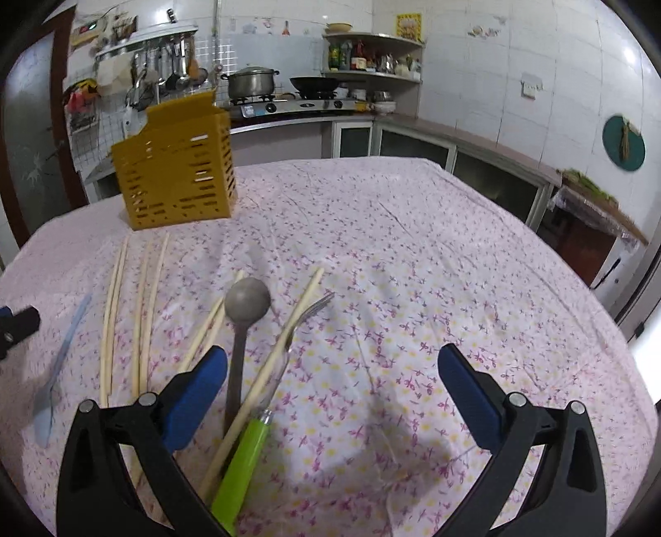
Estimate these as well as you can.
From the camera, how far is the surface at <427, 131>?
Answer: 111 centimeters
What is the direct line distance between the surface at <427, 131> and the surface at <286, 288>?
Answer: 128 centimeters
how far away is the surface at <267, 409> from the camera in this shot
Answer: 12 centimeters
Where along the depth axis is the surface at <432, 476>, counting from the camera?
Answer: 9 centimeters
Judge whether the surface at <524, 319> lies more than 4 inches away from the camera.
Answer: yes
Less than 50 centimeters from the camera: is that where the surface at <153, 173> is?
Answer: yes
